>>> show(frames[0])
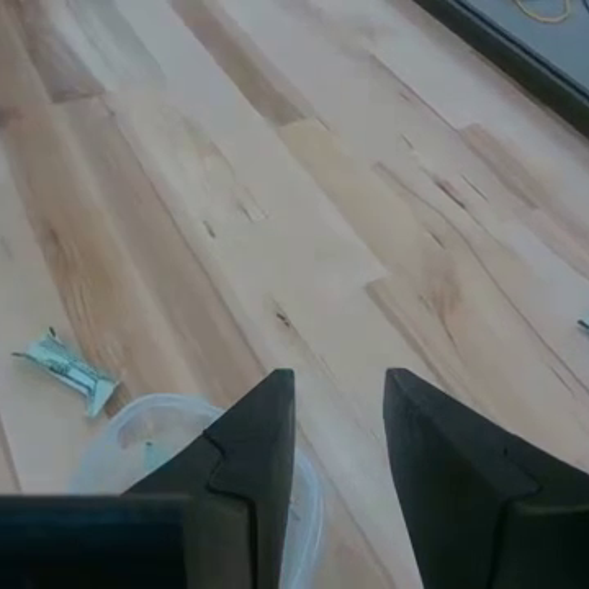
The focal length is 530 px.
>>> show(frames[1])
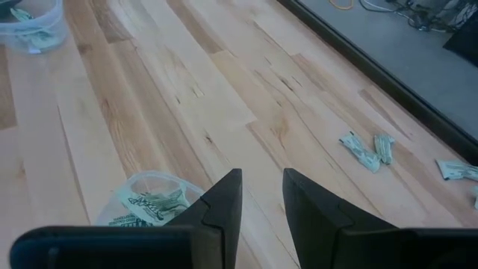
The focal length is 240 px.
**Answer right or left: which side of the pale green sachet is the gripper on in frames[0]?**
Right

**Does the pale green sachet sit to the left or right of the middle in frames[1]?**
Right

